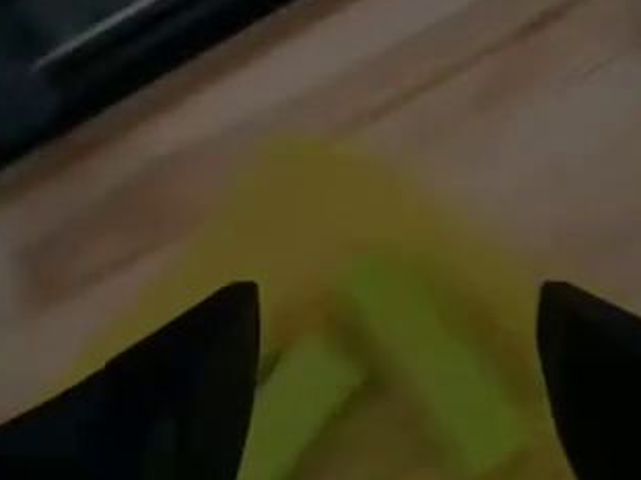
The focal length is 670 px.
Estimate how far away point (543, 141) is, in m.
0.243
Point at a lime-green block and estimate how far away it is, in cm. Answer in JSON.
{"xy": [448, 373], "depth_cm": 20.3}
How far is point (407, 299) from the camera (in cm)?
21.6
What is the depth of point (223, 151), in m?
0.264
